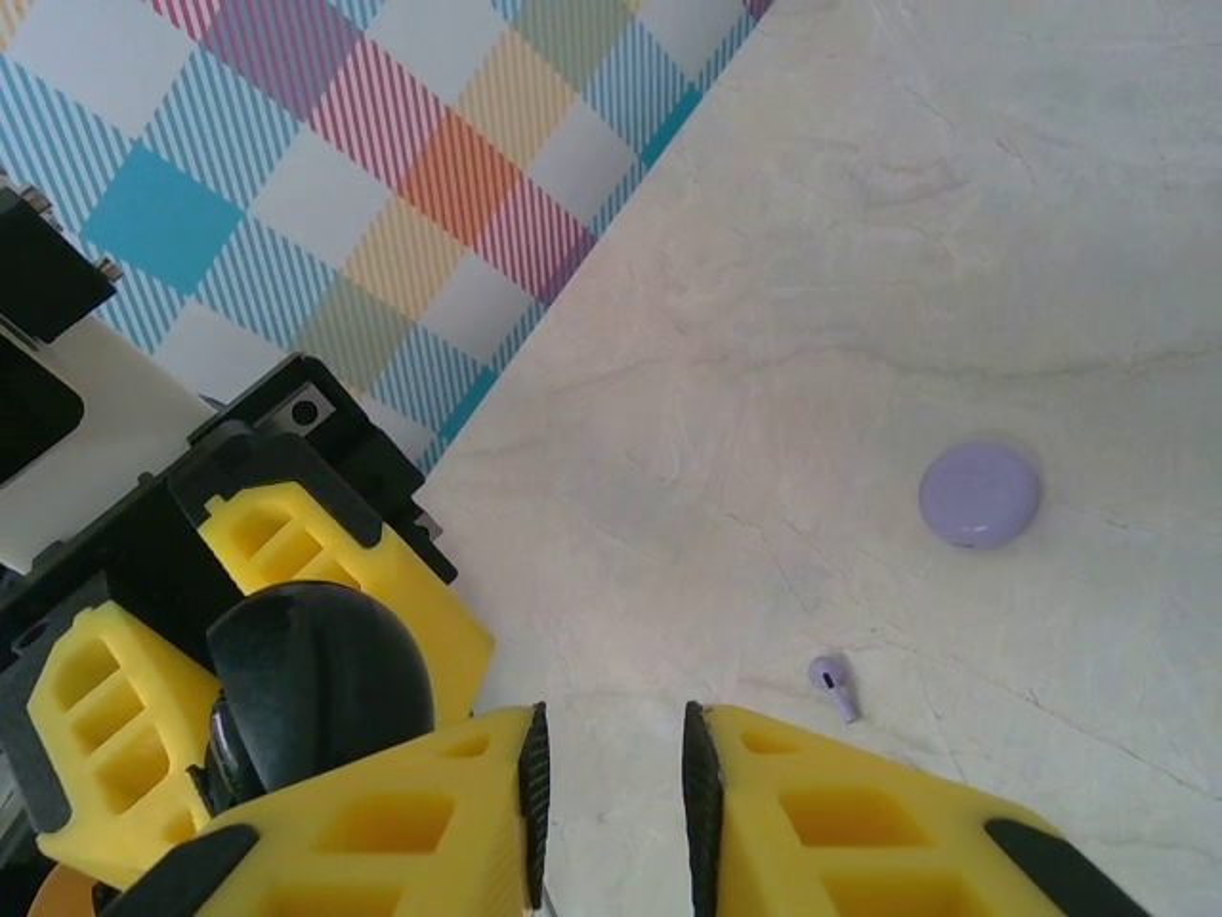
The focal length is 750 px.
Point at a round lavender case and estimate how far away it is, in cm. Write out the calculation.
Location: (978, 488)
Endpoints: (979, 442), (979, 547)
Size in the image = 547 - 442 = 105 px
Actual size: about 4.8 cm
Depth = focal length * actual size / size in the image = 750 * 4.8 / 105 = 34.3 cm
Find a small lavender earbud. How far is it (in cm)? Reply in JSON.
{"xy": [829, 669], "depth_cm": 35.0}
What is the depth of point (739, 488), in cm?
45.4
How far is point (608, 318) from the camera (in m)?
0.636
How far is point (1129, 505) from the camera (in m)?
0.304
